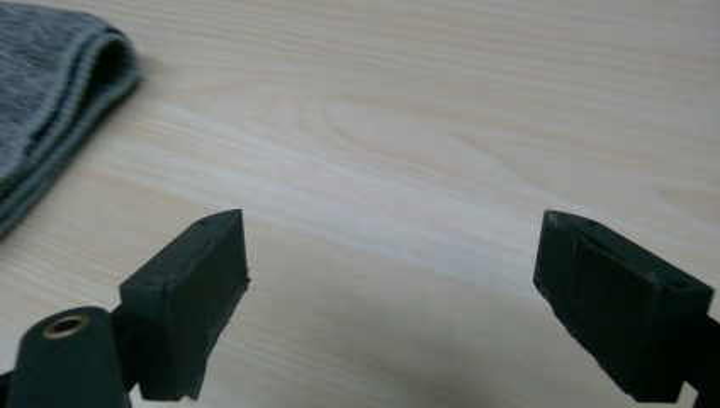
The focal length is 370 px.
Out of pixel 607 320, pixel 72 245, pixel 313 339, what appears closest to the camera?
pixel 607 320

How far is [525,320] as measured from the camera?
0.443 ft

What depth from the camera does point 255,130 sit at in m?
0.18

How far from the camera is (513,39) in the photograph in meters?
0.21

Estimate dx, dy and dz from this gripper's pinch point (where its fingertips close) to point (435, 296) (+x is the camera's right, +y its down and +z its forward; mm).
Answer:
(20, 28, 26)

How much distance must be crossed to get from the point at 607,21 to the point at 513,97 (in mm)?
91

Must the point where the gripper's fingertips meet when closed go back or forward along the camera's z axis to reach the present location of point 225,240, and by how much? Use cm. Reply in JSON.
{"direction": "back", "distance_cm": 3.3}

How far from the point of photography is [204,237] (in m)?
0.08

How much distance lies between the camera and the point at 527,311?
5.37 inches

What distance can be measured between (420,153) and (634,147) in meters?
0.10

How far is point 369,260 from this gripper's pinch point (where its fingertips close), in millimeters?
38

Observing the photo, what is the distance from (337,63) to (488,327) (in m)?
0.15

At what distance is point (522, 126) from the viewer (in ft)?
0.58

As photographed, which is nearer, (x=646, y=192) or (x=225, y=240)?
(x=225, y=240)

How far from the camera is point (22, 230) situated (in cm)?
15.8

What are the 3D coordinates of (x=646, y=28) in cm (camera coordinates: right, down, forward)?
(16.6, -10.2, 21.2)

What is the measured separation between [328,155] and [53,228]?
0.405 ft

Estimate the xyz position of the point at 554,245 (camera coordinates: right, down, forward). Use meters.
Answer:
(0.044, 0.010, 0.084)

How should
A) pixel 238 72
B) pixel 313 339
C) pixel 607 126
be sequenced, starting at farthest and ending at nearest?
pixel 238 72 → pixel 607 126 → pixel 313 339

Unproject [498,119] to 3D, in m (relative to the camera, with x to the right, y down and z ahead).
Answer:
(0.068, -0.041, 0.181)

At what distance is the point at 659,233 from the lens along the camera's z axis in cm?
15.0

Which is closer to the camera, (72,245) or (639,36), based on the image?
(72,245)

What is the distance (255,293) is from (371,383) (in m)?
0.05

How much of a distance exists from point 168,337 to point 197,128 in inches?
5.69

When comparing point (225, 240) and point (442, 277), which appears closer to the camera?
point (225, 240)

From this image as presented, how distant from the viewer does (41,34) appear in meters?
0.17

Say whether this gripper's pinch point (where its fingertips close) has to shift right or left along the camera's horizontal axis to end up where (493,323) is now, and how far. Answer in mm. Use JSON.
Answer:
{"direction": "right", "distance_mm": 40}
